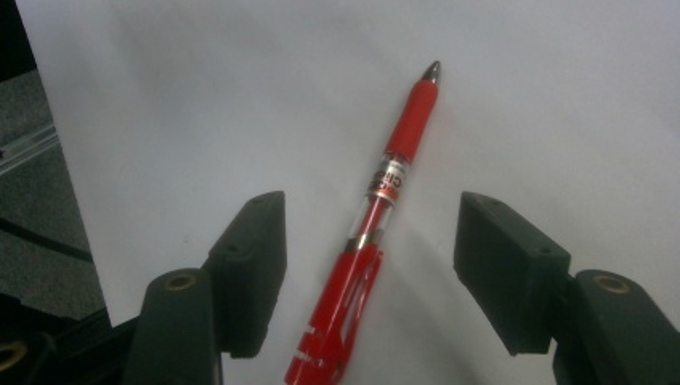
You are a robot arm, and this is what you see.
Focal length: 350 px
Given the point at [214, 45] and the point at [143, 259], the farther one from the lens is the point at [214, 45].
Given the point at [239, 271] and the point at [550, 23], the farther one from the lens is the point at [550, 23].
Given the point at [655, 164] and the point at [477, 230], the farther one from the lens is the point at [655, 164].
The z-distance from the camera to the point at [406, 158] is 5.2 in.
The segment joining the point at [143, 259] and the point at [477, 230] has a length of 4.7 in.
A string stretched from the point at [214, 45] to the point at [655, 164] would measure 7.9 in.
